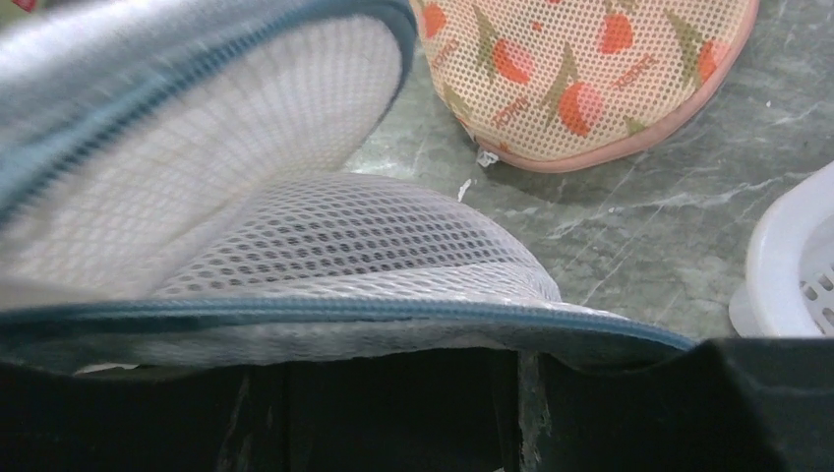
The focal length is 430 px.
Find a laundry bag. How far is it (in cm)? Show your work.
Pixel: (571, 79)
Edges: (434, 86), (718, 86)
Apparent size = 718 - 434 = 284 px
True size ≈ 14.5 cm
Depth = focal length * true size / apparent size = 430 * 14.5 / 284 = 22.0 cm
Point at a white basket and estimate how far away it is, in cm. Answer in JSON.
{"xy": [783, 302], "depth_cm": 12.8}
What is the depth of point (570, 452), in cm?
8.7
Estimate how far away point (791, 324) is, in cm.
12.6
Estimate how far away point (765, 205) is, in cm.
23.3
